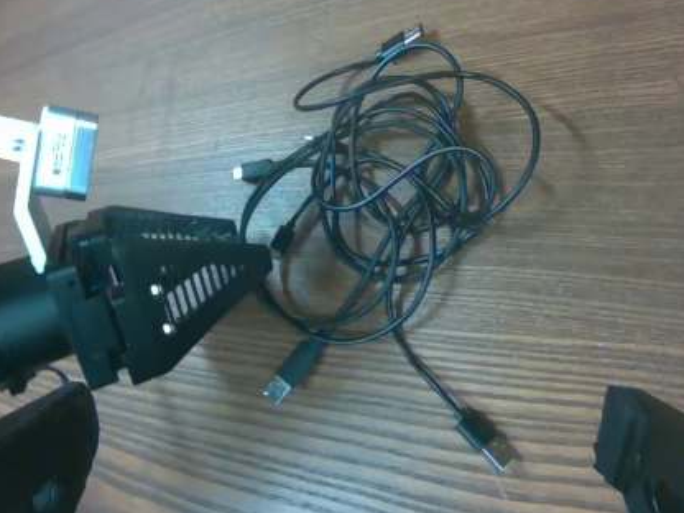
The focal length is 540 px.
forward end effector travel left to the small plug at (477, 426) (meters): 0.121
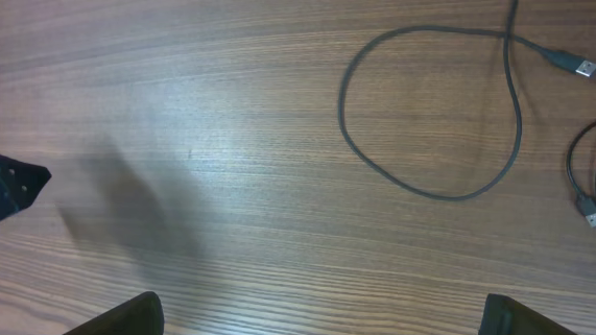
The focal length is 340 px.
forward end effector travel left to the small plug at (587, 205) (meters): 0.220
